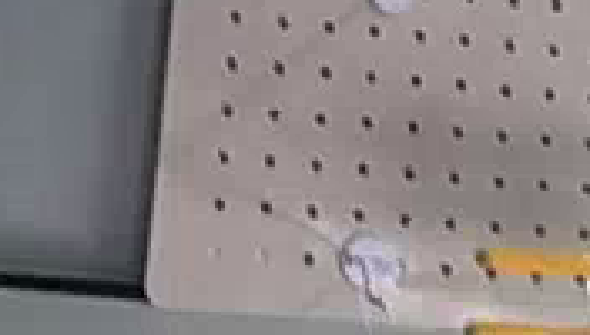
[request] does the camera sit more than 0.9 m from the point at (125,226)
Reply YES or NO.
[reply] NO
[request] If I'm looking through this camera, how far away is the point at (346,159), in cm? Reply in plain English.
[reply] From the viewpoint of this photo, the point at (346,159) is 45.3 cm away.
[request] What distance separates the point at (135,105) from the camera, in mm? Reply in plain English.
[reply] The point at (135,105) is at a depth of 473 mm.
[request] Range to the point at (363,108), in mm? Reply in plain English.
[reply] The range from the camera to the point at (363,108) is 454 mm.
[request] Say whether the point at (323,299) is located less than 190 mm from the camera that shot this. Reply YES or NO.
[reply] NO
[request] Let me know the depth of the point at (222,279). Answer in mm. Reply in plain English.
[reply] The range from the camera to the point at (222,279) is 448 mm.
